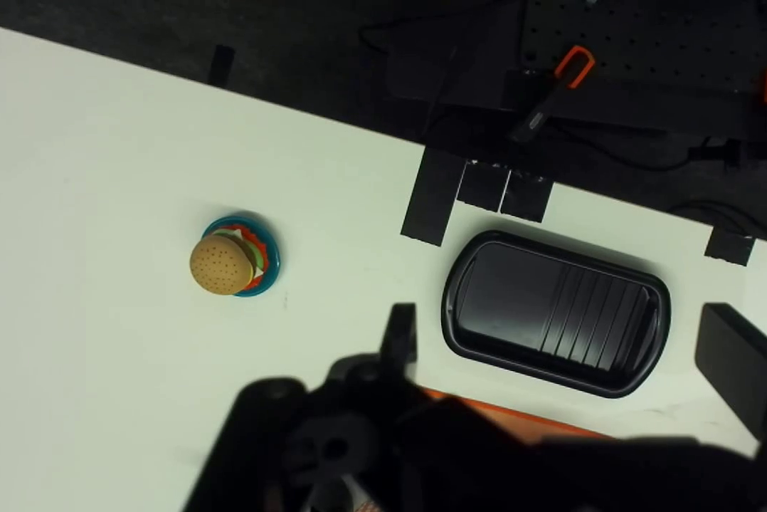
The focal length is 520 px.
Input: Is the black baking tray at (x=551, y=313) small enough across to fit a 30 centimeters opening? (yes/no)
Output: yes
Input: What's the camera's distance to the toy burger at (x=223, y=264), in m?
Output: 0.572 meters
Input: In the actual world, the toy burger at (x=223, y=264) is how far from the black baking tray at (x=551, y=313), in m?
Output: 0.375 meters
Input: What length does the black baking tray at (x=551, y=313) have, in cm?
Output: 26.1 centimeters
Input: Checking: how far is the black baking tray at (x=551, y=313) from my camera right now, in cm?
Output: 61.7 centimeters
